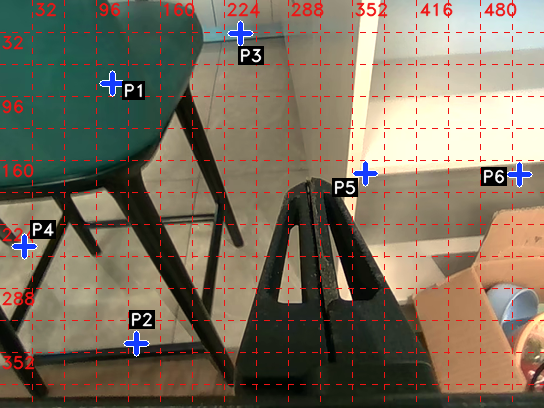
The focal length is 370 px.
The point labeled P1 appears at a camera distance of 0.327 m.
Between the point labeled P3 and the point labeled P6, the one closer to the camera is the point labeled P6.
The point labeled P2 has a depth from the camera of 0.807 m.
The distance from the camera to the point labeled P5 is 0.481 m.
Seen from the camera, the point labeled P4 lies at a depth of 1.049 m.
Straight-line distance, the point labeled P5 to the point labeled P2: 0.637 m.
